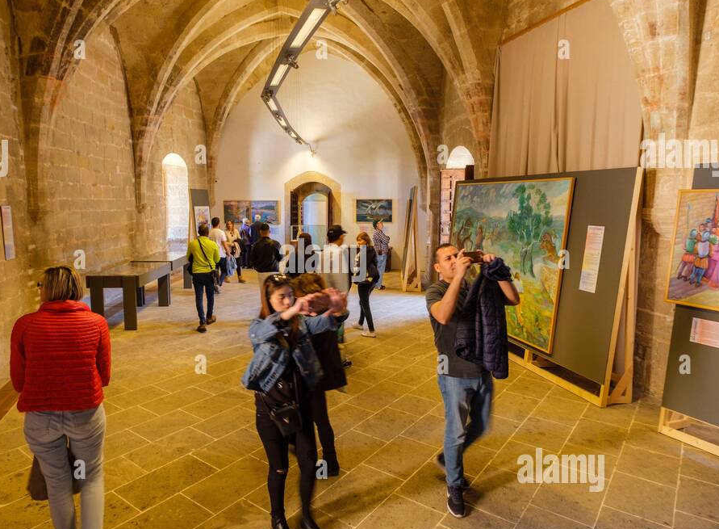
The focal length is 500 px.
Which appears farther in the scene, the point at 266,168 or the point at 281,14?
the point at 266,168

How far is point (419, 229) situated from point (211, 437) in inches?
370

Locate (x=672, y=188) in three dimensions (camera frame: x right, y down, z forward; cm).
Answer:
(293, -69, 499)

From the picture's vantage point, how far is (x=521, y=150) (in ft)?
24.0

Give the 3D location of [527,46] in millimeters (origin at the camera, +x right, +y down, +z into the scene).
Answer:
(2217, -2892, 7081)

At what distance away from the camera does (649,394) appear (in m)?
5.24

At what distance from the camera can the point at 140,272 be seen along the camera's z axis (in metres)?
7.73

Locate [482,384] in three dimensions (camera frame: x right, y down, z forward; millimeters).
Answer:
(728, 726, 2992)

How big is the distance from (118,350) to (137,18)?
675 centimetres

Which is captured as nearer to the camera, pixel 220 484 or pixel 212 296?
pixel 220 484

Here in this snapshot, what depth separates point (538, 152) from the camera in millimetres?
6944

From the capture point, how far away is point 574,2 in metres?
6.22

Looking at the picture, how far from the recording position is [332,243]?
6.28m

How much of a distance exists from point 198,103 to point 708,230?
44.8 ft

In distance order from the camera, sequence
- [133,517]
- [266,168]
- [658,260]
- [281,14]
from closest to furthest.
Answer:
1. [133,517]
2. [658,260]
3. [281,14]
4. [266,168]

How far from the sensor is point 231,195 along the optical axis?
1573 centimetres

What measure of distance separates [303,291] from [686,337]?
3.45 metres

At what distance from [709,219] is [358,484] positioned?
341 centimetres

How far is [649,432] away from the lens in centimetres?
440

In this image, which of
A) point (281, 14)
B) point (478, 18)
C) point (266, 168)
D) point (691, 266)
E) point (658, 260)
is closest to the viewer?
point (691, 266)

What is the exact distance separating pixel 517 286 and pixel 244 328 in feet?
13.2

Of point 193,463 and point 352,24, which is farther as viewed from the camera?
point 352,24

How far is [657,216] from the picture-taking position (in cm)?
511
